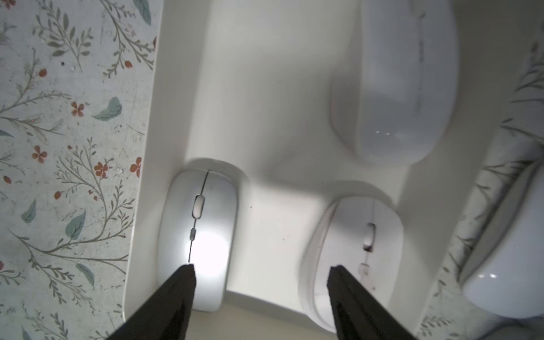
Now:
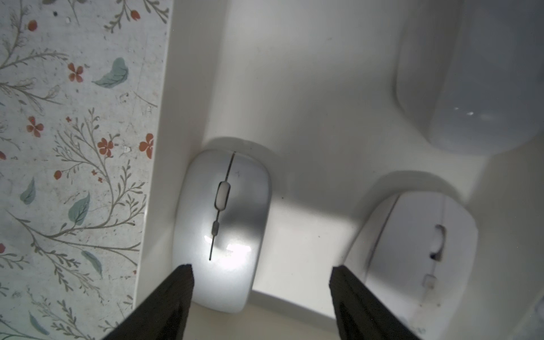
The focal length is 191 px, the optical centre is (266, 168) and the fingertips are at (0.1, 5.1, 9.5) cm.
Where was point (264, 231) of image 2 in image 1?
[234, 236]
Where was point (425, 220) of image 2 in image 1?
[359, 220]
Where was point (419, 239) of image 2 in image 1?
[354, 235]
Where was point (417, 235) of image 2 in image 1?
[353, 232]
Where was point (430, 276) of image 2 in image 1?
[364, 265]
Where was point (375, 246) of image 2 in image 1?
[322, 243]
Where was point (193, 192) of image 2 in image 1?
[175, 206]
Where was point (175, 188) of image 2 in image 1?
[159, 202]
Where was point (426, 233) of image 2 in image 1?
[360, 230]
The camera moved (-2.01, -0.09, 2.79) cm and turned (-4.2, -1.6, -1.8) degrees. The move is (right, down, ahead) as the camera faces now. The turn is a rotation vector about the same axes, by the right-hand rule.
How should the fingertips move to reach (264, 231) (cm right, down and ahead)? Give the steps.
Same point in image 1: (234, 236)
Lens distortion: small
Without the rotation = (234, 236) rotated by (4.2, 1.6, 1.8) degrees = (238, 219)
Shift in x = 238 - 264 = -26 px
Pixels from centre = 238 - 266 = -28 px
Depth = (focal length × move right - pixels from centre × move ahead) / shift = (191 × (-2.01) - (-28) × 2.79) / (-26) = (-383.91 - (-78.12)) / (-26) = -305.79 / (-26) = 11.8 cm
Right of the camera ≈ -0.1 cm
Down from the camera ≈ 3.6 cm
Offset = (right, down, depth) - fingertips = (-0.1, 3.6, 11.8) - (0.1, 5.1, 9.5) = (-0.2, -1.5, 2.3) cm
Would closing now pinch that exact spot? no
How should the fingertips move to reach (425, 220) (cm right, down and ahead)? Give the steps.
Same point in image 1: (359, 220)
Lens distortion: small
Without the rotation = (359, 220) rotated by (4.2, 1.6, 1.8) degrees = (363, 209)
Shift in x = 363 - 425 = -62 px
Pixels from centre = 363 - 266 = 97 px
Depth = (focal length × move right - pixels from centre × move ahead) / shift = (191 × (-2.01) - 97 × 2.79) / (-62) = (-383.91 - 270.63) / (-62) = -654.54 / (-62) = 10.6 cm
Right of the camera ≈ 8.9 cm
Down from the camera ≈ 2.7 cm
Offset = (right, down, depth) - fingertips = (8.9, 2.7, 10.6) - (0.1, 5.1, 9.5) = (8.8, -2.4, 1.1) cm
Would closing now pinch that exact spot? no
